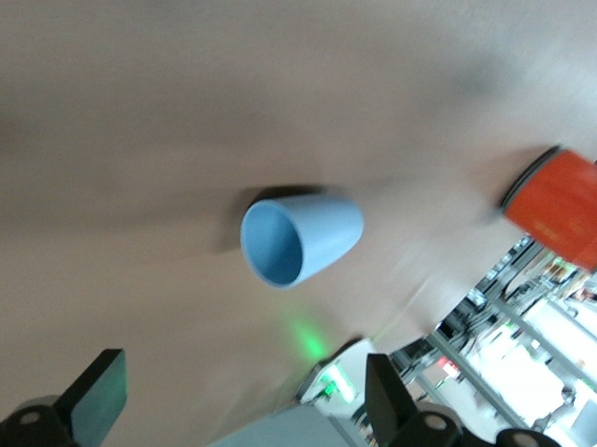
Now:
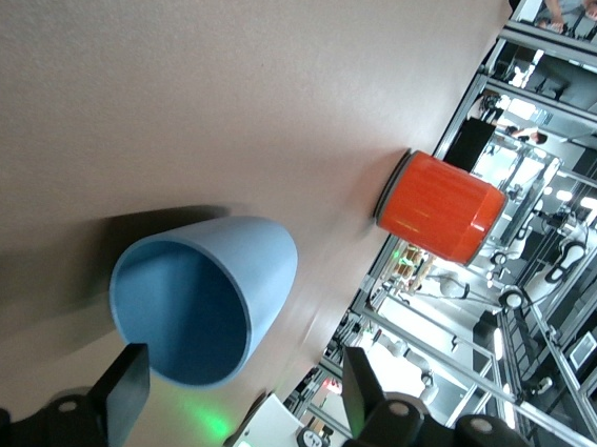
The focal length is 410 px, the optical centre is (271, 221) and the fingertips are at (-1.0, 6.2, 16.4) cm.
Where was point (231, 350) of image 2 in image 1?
[294, 272]
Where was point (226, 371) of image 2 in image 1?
[289, 281]
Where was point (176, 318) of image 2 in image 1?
[276, 248]
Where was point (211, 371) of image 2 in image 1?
[284, 279]
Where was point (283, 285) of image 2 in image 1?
[343, 245]
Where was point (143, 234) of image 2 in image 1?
[262, 198]
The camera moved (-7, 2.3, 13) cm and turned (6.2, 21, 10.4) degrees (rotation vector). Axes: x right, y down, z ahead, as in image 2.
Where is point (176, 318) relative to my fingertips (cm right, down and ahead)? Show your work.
Match in image 1: (276, 248)
Lens distortion: small
Corrected for the turn = (276, 248) rotated by (-6.2, -21, -10.4) degrees = (129, 310)
Parallax in x = 129 − 176 = -47 px
Pixels from centre = 129 − 271 = -142 px
Depth = (focal length × move right − pixels from centre × move ahead) ÷ parallax = (410 × (-7) − (-142) × 13) ÷ (-47) = (-2870 − (-1846)) ÷ (-47) = -1024 ÷ (-47) = 21.8 cm
Right of the camera = (x − centre x) × depth ÷ focal length = (176 − 271) × 21.8 ÷ 410 = -5.1 cm
Down from the camera = (y − centre y) × depth ÷ focal length = (318 − 221) × 21.8 ÷ 410 = 5.2 cm
From the fingertips = (right, down, depth) − fingertips = (-5.1, 5.2, 21.8) − (-1.0, 6.2, 16.4) = (-4.1, -1.0, 5.4) cm
Between the fingers? no
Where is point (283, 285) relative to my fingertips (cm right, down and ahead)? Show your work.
Match in image 1: (343, 245)
Lens distortion: small
Corrected for the turn = (343, 245) rotated by (-6.2, -21, -10.4) degrees = (199, 291)
Parallax in x = 199 − 283 = -84 px
Pixels from centre = 199 − 271 = -72 px
Depth = (focal length × move right − pixels from centre × move ahead) ÷ parallax = (410 × (-7) − (-72) × 13) ÷ (-84) = (-2870 − (-936)) ÷ (-84) = -1934 ÷ (-84) = 23.0 cm
Right of the camera = (x − centre x) × depth ÷ focal length = (283 − 271) × 23.0 ÷ 410 = 0.7 cm
Down from the camera = (y − centre y) × depth ÷ focal length = (285 − 221) × 23.0 ÷ 410 = 3.6 cm
From the fingertips = (right, down, depth) − fingertips = (0.7, 3.6, 23.0) − (-1.0, 6.2, 16.4) = (1.7, -2.6, 6.6) cm
Between the fingers? no
